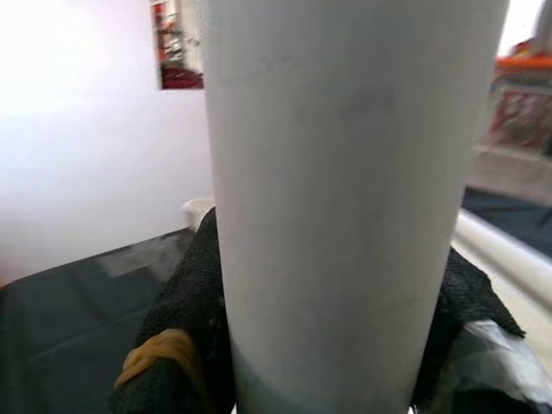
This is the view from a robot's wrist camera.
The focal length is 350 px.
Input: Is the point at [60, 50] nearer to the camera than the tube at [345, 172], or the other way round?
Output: I'd say the tube at [345, 172].
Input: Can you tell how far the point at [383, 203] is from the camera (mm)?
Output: The point at [383, 203] sits about 51 mm away.
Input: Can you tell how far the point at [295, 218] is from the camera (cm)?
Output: It's roughly 5.1 cm from the lens.
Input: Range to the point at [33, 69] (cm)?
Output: The depth is 80.3 cm.
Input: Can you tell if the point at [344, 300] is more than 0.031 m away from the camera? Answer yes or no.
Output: yes
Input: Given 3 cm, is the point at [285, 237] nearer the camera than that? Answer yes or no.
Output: no
